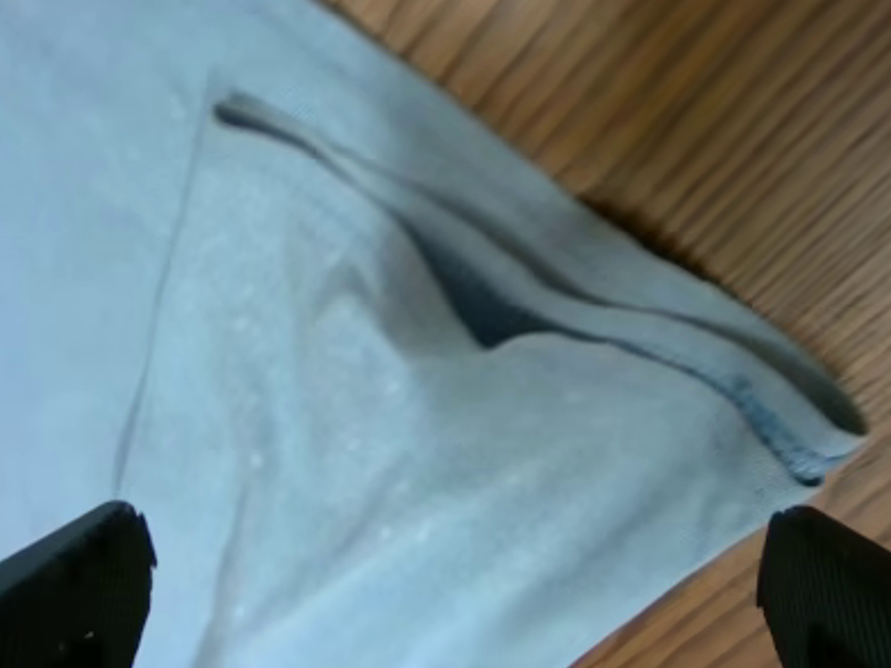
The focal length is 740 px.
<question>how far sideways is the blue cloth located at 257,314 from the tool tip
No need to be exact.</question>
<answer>left: 0.05 metres</answer>
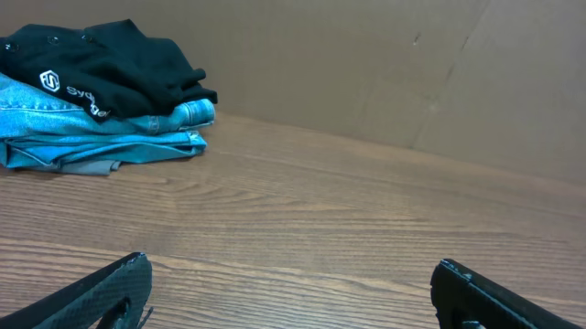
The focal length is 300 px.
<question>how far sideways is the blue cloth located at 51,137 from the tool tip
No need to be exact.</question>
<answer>left: 0.26 metres</answer>
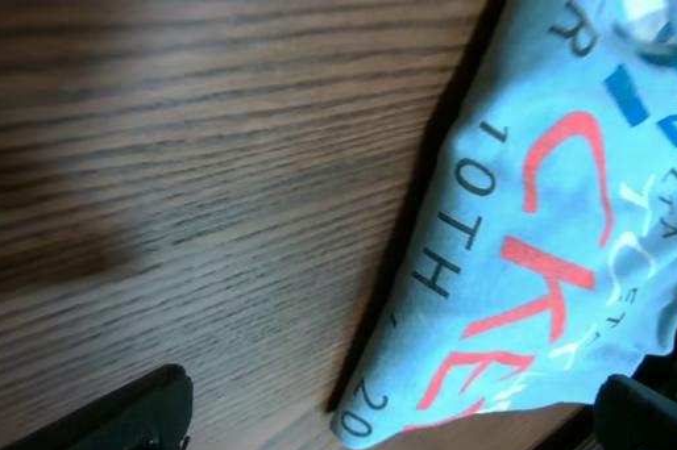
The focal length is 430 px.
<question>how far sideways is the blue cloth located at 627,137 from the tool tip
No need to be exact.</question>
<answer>right: 0.09 metres</answer>
